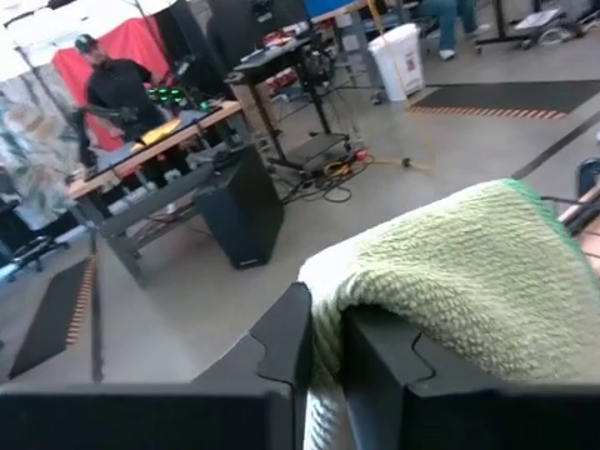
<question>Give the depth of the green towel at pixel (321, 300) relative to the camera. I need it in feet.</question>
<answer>It's about 0.3 feet away.</answer>
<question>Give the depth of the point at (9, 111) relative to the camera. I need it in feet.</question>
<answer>It's about 12.0 feet away.</answer>
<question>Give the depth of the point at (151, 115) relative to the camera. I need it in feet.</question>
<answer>It's about 8.8 feet away.</answer>
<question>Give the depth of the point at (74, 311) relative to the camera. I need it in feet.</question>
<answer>It's about 10.0 feet away.</answer>
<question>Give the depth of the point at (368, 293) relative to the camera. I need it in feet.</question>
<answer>It's about 0.3 feet away.</answer>
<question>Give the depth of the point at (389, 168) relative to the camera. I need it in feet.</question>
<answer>It's about 10.0 feet away.</answer>
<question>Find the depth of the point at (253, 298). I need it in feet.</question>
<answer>Around 7.6 feet.</answer>
